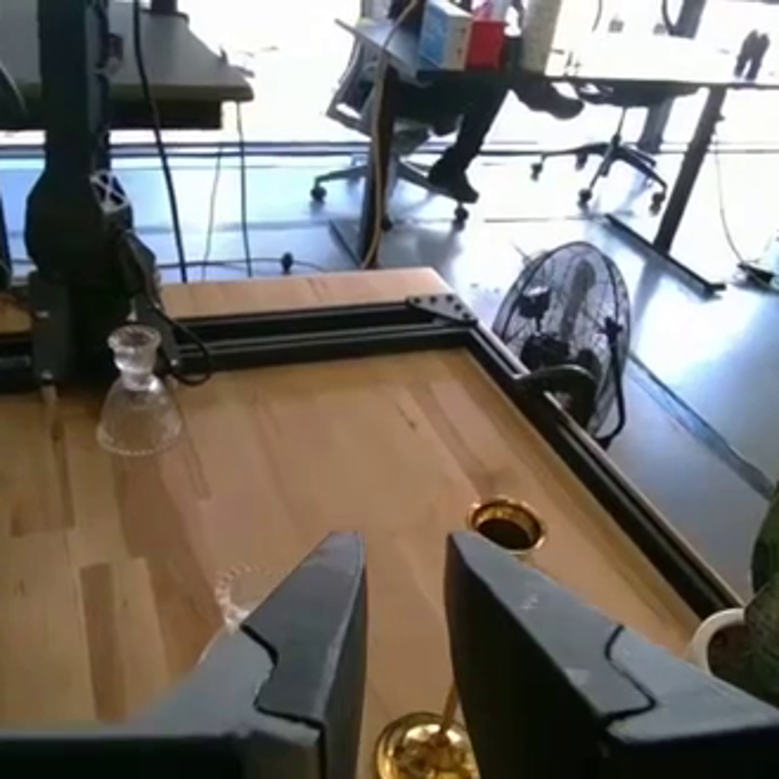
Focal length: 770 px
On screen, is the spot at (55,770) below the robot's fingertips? Yes.
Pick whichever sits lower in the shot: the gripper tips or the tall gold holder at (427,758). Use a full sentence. The tall gold holder at (427,758) is lower in the shot.
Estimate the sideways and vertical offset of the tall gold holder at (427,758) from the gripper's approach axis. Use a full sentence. To center the tall gold holder at (427,758) on the tool axis, the gripper moves 35mm to the right and 267mm down.
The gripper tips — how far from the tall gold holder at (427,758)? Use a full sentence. Measured from the fingertips, the tall gold holder is 360mm away.
